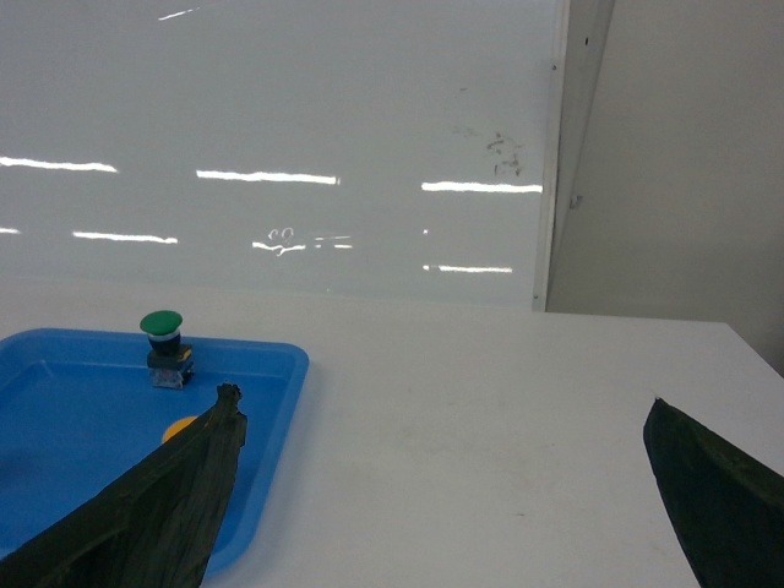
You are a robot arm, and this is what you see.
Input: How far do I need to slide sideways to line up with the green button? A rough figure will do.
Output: 24 cm to the left
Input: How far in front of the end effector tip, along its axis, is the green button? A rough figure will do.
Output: 32 cm
